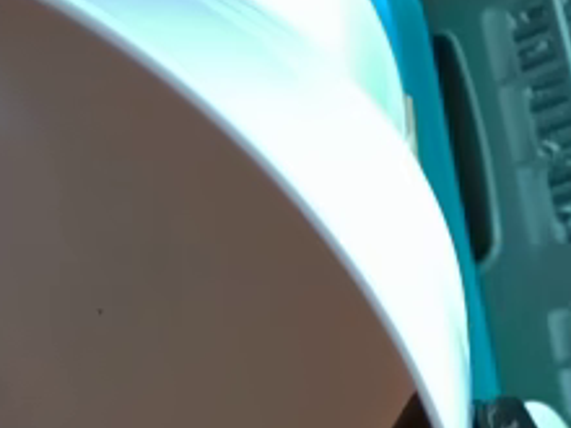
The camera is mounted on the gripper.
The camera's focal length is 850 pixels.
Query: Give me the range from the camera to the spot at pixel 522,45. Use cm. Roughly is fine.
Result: About 49cm.
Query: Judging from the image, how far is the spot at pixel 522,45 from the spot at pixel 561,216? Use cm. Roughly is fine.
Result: About 11cm.
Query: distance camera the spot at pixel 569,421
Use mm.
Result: About 449mm.
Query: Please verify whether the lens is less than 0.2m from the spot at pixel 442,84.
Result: No.
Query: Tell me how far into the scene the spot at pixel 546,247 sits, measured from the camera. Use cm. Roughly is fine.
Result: About 47cm.
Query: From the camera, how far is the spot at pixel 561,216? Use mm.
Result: About 466mm.
